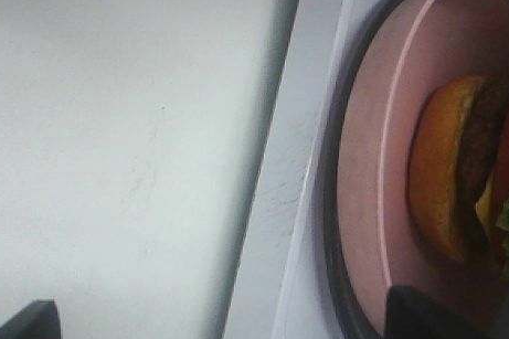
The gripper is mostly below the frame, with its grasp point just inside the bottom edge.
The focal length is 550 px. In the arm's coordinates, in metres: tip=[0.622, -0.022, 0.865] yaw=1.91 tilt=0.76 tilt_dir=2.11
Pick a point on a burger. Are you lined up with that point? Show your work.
Burger: at (481, 179)
Going straight down, the gripper lands at: (1, 223)
Error right in the image ≈ 0.199 m
Error up in the image ≈ 0.003 m
Image right, in the arm's axes = (cos(yaw), sin(yaw)) = (cos(1.91), sin(1.91)) = (-0.333, 0.943)
Image up, in the arm's axes = (-sin(yaw), cos(yaw)) = (-0.943, -0.333)
Move = error right × image right + error up × image up = 0.199 × (-0.333, 0.943) + 0.003 × (-0.943, -0.333) = (-0.069, 0.187) m
Goal = tip + move = (0.622, -0.022) + (-0.069, 0.187) = (0.553, 0.165) m
Distance to move = √((-0.069)² + 0.187²) = 0.199 m
Lined up (within 0.02 m)? 0.199 ≥ 0.02, so no
